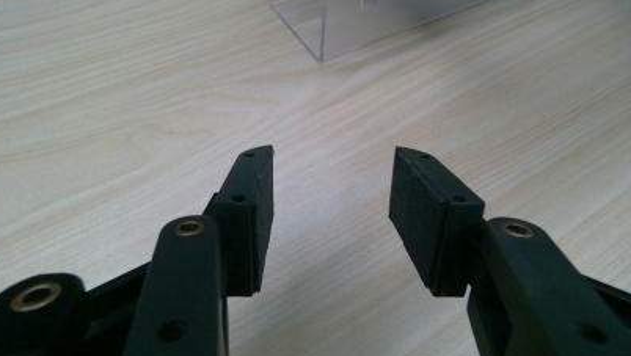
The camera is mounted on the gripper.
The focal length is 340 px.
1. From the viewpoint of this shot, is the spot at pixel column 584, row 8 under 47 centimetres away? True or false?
True.
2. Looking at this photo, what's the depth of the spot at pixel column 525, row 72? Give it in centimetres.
About 20.5 centimetres from the camera.
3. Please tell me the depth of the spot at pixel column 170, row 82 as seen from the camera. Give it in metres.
The spot at pixel column 170, row 82 sits about 0.186 metres away.
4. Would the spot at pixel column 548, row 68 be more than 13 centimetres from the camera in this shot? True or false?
True.
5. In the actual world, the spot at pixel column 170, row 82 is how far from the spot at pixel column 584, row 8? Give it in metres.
Around 0.286 metres.
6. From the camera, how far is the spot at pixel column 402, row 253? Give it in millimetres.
143 millimetres or so.
